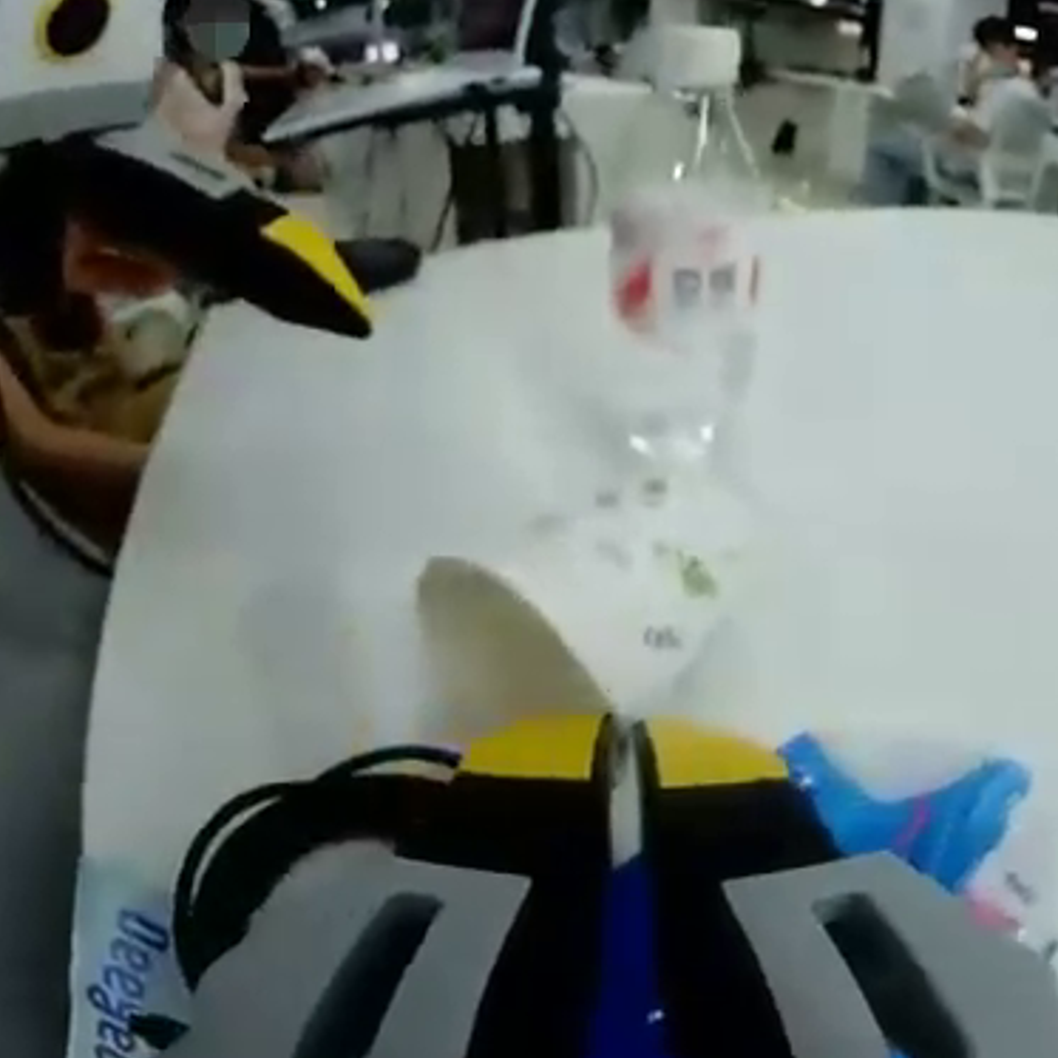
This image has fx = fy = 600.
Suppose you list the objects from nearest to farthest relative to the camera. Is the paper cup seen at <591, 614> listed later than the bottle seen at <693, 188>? no
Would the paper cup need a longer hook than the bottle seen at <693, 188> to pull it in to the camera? no
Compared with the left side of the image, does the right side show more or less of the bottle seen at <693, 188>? more
